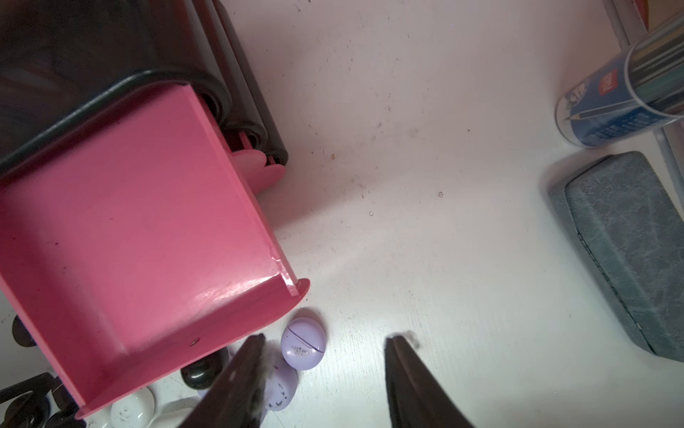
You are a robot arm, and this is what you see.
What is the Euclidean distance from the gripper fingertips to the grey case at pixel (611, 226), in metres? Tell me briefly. My estimate: 0.286m.
